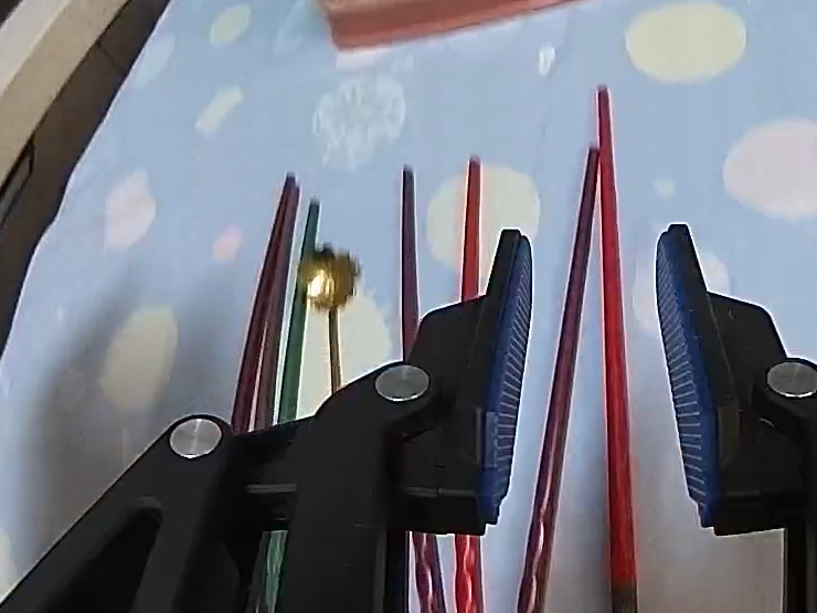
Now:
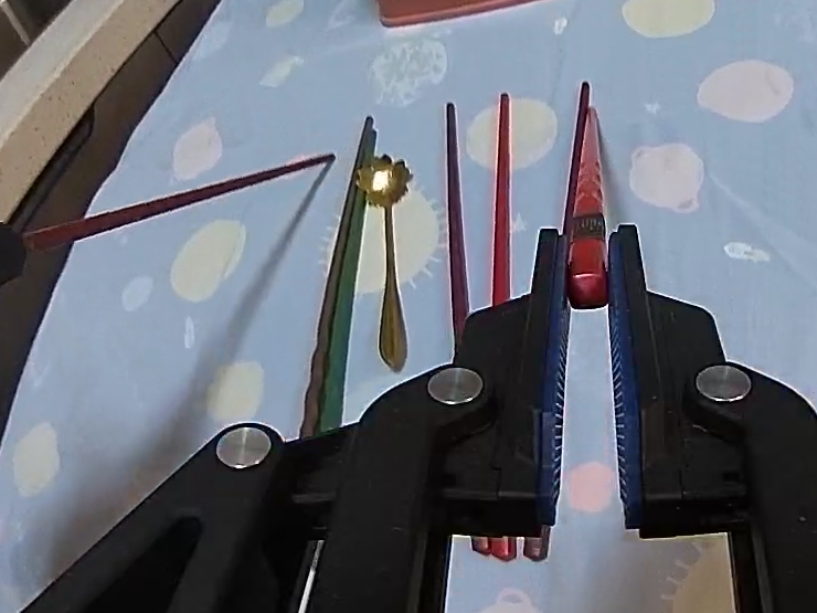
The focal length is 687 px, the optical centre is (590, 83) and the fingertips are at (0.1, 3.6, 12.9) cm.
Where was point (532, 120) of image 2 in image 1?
[508, 201]
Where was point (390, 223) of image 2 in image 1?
[335, 336]
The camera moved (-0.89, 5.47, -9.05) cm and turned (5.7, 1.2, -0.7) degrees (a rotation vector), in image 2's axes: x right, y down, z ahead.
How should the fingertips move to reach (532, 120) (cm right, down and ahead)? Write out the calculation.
Match in image 1: (508, 201)
Lens distortion: small
With the camera's turn undone = (508, 201) rotated by (-5.7, -1.2, 0.7) degrees = (489, 272)
Shift in y = 272 - 120 = 152 px
Pixels from centre = 272 - 83 = 189 px
Depth = (focal length · move down - pixels from centre · move ahead) / shift = (687 · 5.47 - 189 · (-9.05)) / 152 = (3757.89 - (-1710.45)) / 152 = 5468.34 / 152 = 36.0 cm
Right of the camera = (x - centre x) · depth / focal length = (532 - 590) · 36.0 / 687 = -3.0 cm
Down from the camera = (y - centre y) · depth / focal length = (120 - 83) · 36.0 / 687 = 1.9 cm
From the fingertips = (right, down, depth) - fingertips = (-3.0, 1.9, 36.0) - (0.1, 3.6, 12.9) = (-3.1, -1.7, 23.1) cm
Would closing now pinch that exact spot? no
